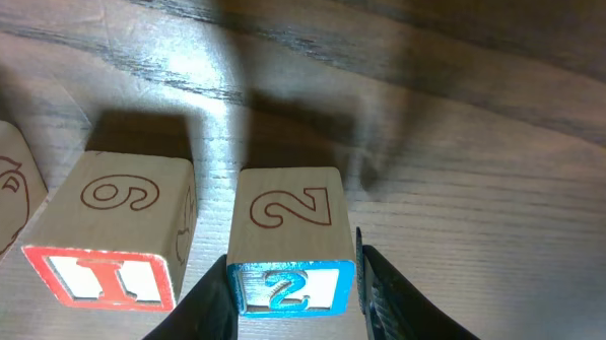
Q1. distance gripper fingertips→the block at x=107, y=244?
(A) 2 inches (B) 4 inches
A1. (A) 2 inches

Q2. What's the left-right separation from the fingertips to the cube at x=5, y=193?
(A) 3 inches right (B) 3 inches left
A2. (B) 3 inches left

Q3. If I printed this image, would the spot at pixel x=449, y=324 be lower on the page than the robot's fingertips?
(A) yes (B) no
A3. (A) yes

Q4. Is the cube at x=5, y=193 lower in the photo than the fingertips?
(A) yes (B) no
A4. (B) no

